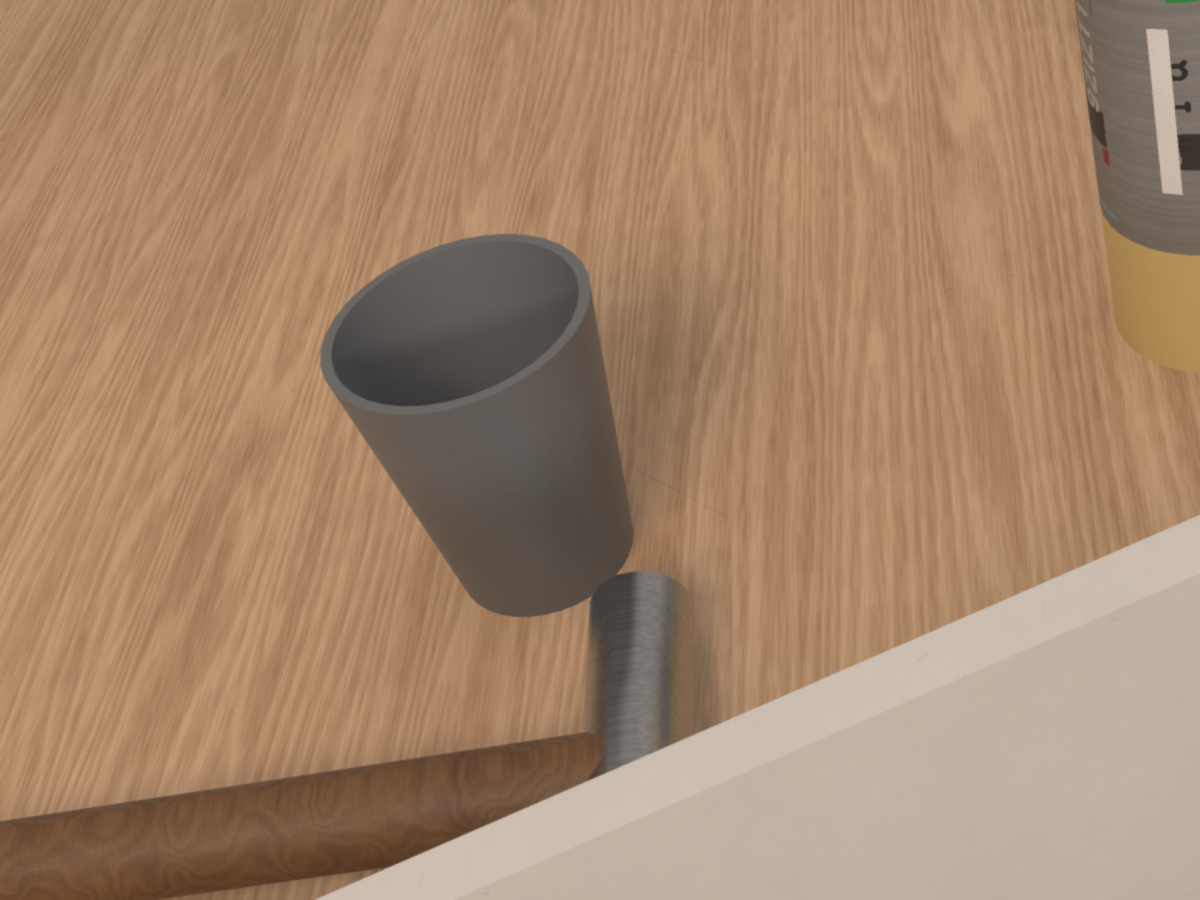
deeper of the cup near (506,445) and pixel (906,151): Pixel (906,151).
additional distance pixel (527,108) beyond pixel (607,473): 8.7 in.
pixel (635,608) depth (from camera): 18.7 in.
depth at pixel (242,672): 21.1 in.
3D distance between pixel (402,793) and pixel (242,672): 3.9 in.
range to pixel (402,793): 17.8 in.
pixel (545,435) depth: 18.7 in.
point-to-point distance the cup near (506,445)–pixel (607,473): 1.6 in.
